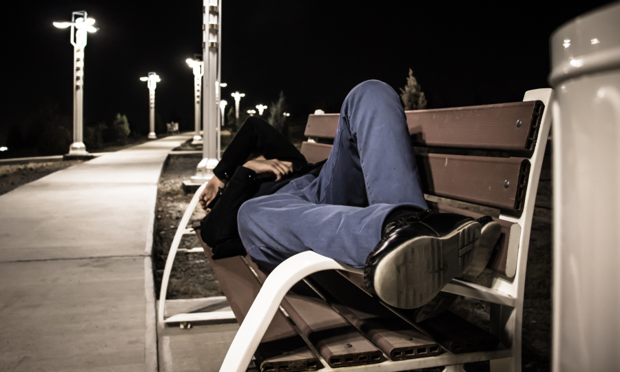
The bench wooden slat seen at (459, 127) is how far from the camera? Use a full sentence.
The distance from the camera to the bench wooden slat seen at (459, 127) is 211.5 cm.
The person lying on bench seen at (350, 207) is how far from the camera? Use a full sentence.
The distance from the camera to the person lying on bench seen at (350, 207) is 175.2 cm.
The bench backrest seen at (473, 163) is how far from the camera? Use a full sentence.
The distance from the camera to the bench backrest seen at (473, 163) is 197.7 cm.
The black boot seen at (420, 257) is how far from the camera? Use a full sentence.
The distance from the camera to the black boot seen at (420, 257) is 149.4 cm.
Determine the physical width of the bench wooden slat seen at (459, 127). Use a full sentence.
The span of the bench wooden slat seen at (459, 127) from edge to edge is 11.8 cm.
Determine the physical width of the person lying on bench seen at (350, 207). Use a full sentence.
The width across the person lying on bench seen at (350, 207) works out to 52.5 cm.
